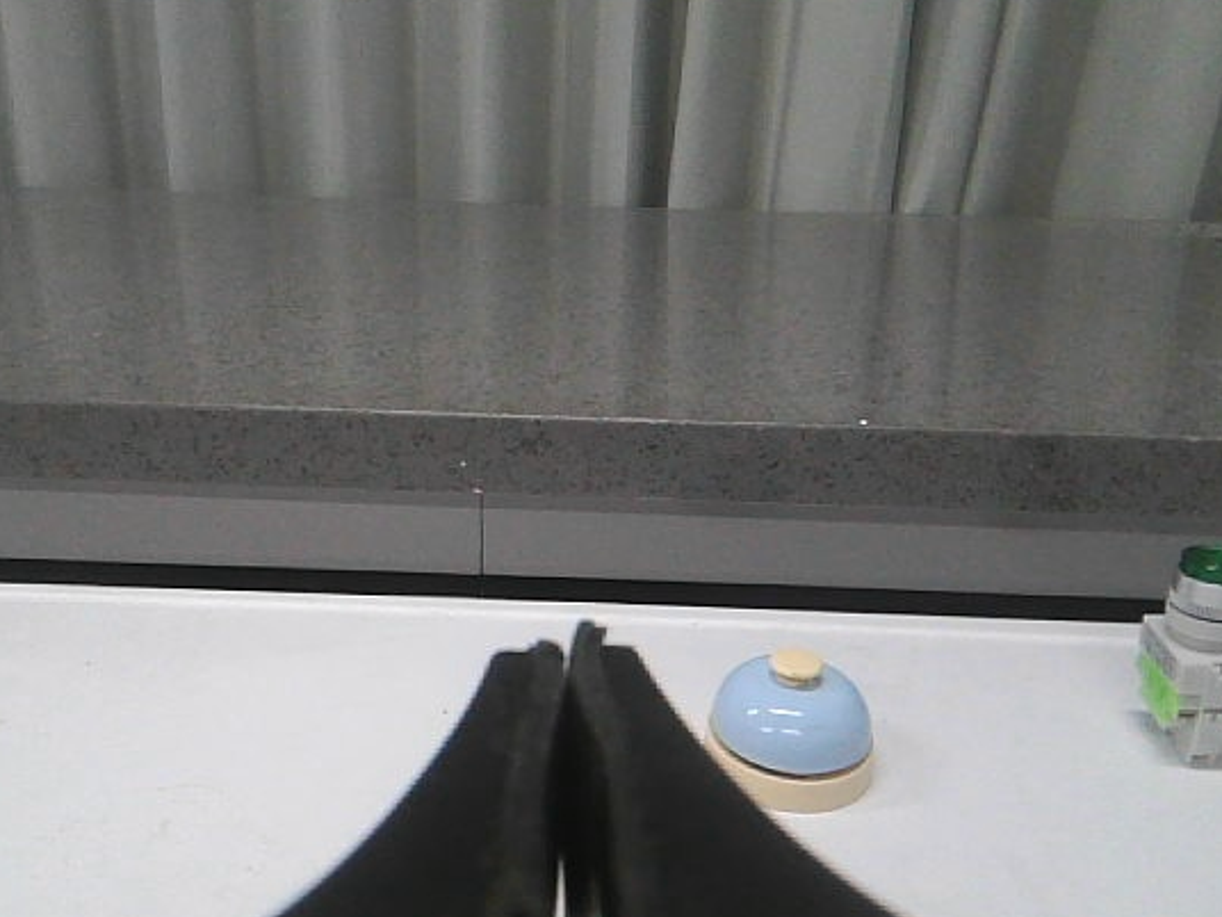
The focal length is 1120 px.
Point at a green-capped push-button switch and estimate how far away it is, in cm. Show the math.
Pixel: (1202, 685)
Opposite edges: (1199, 546), (1199, 767)
Span in pixels = 767 - 546 = 221 px
Actual span ~ 8.8 cm
Depth = focal length * actual span / span in pixels = 1120 * 8.8 / 221 = 44.6 cm
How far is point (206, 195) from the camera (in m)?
1.09
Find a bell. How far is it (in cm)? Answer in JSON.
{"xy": [792, 731], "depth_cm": 40.7}
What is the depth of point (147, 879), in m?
0.37
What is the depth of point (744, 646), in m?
0.51
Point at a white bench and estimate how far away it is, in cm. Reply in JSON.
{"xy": [103, 763], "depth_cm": 42.9}
